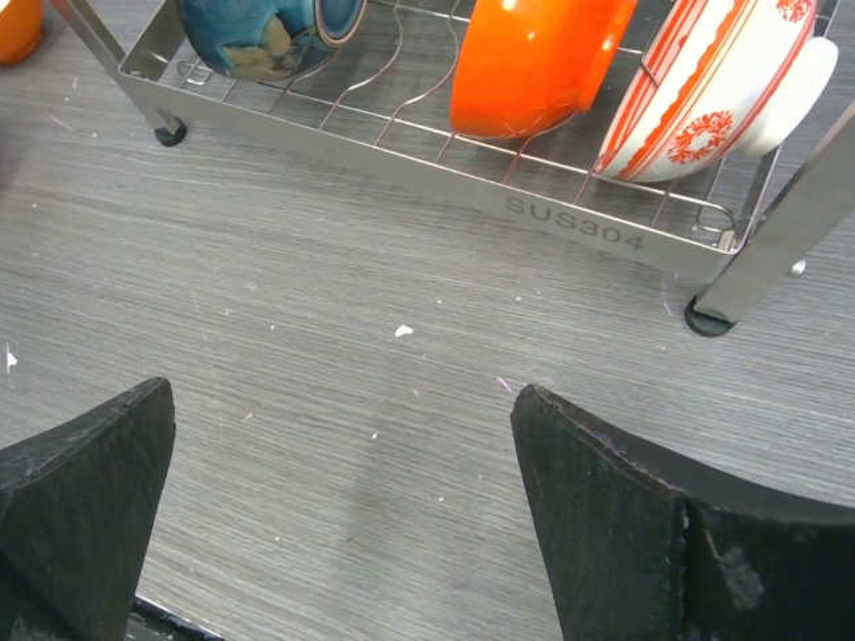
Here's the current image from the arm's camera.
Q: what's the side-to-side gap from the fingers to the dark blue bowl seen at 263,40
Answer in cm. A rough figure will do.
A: Left by 4 cm.
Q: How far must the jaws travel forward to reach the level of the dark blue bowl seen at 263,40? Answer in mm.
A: Approx. 233 mm.
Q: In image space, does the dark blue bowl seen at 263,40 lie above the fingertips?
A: Yes.
